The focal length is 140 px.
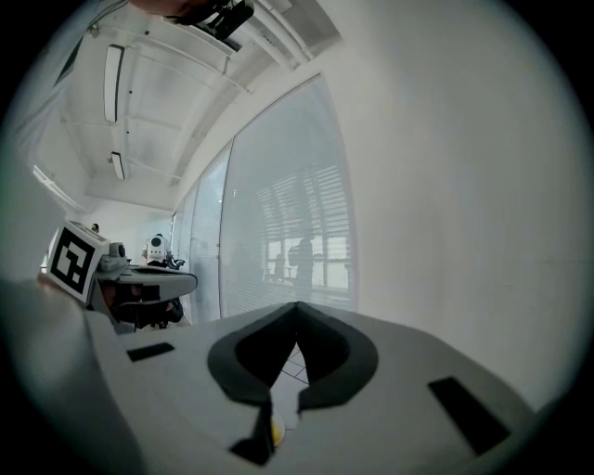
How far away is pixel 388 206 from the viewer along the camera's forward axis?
1.331 ft

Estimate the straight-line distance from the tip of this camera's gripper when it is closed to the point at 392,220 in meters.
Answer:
0.437

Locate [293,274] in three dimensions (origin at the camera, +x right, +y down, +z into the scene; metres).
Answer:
(-0.011, 0.178, 0.616)

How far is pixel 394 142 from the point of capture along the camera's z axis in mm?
395

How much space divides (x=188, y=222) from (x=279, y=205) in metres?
1.979

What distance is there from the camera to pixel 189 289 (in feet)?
0.523

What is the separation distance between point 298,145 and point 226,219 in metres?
0.763

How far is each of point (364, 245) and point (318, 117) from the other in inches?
27.47

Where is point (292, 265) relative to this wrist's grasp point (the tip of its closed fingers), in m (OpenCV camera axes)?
(-0.009, 0.088, 0.516)

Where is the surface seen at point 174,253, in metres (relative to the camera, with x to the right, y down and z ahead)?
(-2.682, 0.425, 2.520)

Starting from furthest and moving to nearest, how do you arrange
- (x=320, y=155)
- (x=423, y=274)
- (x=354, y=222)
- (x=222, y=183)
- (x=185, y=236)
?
(x=185, y=236)
(x=222, y=183)
(x=320, y=155)
(x=354, y=222)
(x=423, y=274)

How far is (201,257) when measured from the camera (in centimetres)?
134.2

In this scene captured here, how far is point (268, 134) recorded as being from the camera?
33.97 inches

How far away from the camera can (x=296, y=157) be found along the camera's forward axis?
2.224 ft

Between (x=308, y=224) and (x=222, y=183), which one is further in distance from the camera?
(x=222, y=183)

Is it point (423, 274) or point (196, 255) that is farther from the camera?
point (196, 255)

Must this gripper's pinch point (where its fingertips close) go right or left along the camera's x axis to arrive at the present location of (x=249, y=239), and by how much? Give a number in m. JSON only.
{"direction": "left", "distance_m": 0.283}

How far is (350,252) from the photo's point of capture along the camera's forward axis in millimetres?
475

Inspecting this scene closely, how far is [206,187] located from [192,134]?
1.763 meters

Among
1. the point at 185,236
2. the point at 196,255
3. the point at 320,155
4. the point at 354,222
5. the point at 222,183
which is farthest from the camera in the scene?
the point at 185,236

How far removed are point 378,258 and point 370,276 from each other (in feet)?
0.214

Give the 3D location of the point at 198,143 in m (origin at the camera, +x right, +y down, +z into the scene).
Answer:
(-2.083, -1.941, 2.305)

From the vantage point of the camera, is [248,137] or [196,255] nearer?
[248,137]

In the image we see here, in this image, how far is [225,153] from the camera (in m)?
1.292

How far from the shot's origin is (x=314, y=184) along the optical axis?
1.962 ft

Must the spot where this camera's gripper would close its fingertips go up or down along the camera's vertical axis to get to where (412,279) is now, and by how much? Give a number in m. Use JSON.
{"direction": "down", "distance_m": 0.082}

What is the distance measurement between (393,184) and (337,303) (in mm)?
467
